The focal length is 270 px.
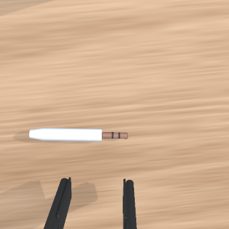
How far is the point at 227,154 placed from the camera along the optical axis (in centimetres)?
15.2

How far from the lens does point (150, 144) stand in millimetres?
150

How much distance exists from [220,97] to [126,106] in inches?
2.02

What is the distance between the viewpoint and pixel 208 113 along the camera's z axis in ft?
0.48

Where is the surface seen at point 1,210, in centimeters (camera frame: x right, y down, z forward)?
(-6.5, 5.5, 15.8)

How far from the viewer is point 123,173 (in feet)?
0.51

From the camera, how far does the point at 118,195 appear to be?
15.7 cm

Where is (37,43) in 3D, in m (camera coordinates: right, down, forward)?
(-0.039, -0.036, 0.135)

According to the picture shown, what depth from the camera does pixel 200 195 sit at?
15.8cm

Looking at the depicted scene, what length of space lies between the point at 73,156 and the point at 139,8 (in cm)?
8.6

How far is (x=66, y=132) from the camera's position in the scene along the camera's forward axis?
0.14m

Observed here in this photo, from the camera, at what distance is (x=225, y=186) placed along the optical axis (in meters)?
0.16

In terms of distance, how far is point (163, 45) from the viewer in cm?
13.7

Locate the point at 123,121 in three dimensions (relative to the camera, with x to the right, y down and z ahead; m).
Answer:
(0.005, 0.004, 0.146)

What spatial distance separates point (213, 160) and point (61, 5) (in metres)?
0.12
